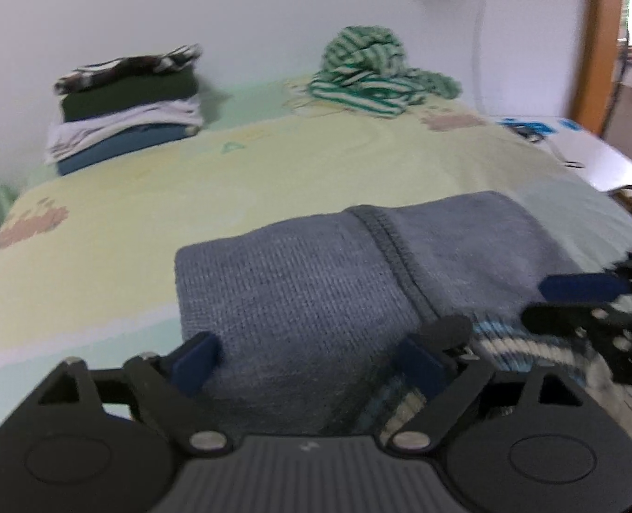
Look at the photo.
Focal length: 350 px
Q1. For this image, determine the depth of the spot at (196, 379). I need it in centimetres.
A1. 12.5 centimetres.

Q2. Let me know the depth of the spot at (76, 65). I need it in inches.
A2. 18.8 inches.

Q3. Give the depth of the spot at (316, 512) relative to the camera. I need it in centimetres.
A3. 4.0 centimetres.

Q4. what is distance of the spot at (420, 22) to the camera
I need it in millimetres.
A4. 689 millimetres.

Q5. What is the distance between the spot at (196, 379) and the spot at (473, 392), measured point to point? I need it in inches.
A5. 4.0 inches.

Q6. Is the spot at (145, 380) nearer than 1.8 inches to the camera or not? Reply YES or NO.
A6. NO.

